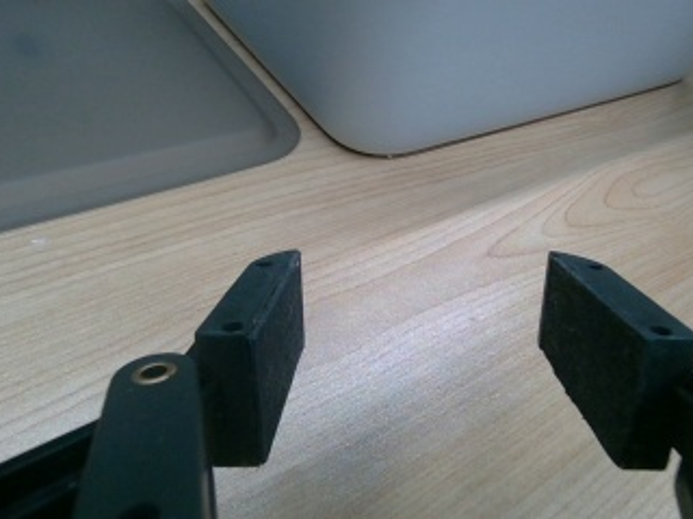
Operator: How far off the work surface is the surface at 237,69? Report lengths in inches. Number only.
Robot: 0.0
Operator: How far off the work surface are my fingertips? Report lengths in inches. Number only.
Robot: 1.5
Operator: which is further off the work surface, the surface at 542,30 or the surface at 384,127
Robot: surface at 542,30
